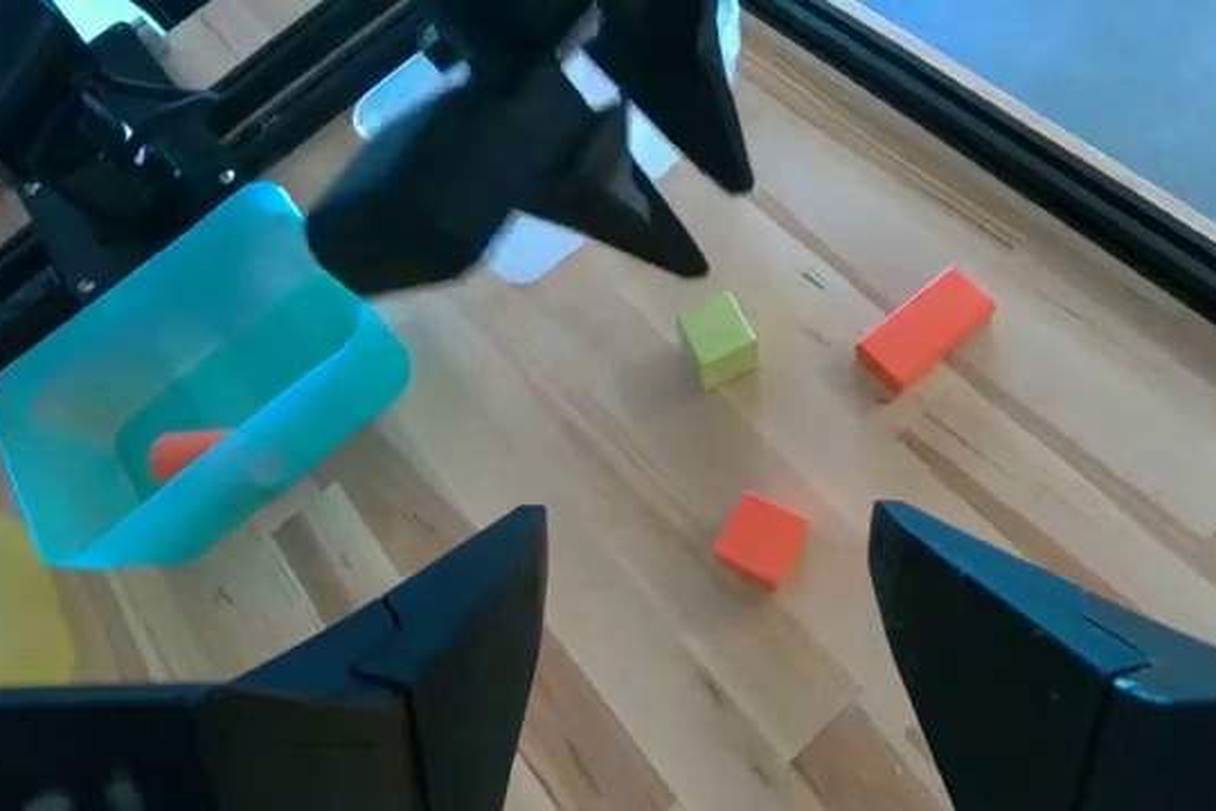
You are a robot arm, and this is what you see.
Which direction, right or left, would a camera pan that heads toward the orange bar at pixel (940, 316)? Right.
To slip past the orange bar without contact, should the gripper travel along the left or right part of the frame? Left.
